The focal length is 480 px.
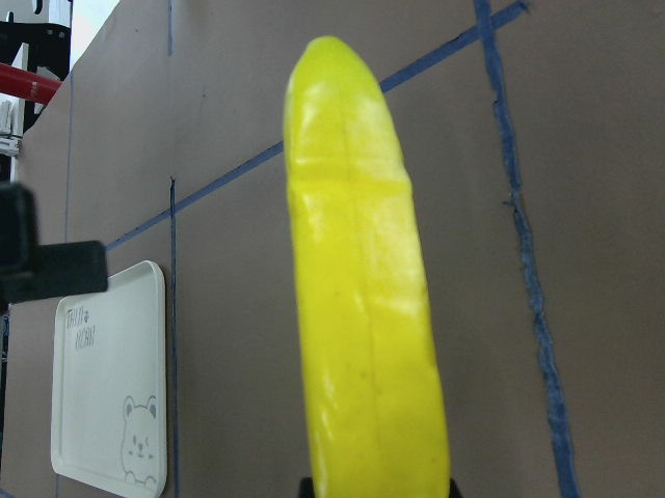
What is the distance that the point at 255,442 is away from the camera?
1.337ft

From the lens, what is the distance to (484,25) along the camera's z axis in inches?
11.35

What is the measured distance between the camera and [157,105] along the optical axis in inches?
24.32

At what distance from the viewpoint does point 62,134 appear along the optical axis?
3.037 feet

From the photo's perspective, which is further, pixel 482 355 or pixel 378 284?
pixel 482 355

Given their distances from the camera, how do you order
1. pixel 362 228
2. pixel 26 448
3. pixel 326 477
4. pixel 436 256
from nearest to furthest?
pixel 326 477, pixel 362 228, pixel 436 256, pixel 26 448

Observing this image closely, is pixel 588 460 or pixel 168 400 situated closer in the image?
pixel 588 460

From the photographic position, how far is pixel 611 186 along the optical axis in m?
0.231

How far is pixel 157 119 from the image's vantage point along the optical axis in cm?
61.4

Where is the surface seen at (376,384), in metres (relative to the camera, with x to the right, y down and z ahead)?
(0.011, 0.037, 0.128)

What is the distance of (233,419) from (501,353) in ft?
0.884

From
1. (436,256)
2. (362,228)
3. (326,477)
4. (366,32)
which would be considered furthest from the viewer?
(366,32)

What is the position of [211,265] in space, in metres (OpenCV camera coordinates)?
(-0.124, 0.018, 0.487)

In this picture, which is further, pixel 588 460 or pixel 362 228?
pixel 588 460

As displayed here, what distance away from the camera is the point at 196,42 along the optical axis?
1.822ft

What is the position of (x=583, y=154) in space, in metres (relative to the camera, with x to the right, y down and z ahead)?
(0.125, -0.047, 0.241)

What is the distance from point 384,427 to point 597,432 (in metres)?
0.154

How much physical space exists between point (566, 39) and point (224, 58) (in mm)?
359

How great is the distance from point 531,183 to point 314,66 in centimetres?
15.8

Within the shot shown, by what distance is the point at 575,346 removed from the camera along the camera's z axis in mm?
236

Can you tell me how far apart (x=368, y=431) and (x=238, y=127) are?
1.314 feet

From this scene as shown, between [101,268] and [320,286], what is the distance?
0.168 meters

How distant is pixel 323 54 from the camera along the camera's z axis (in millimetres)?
153
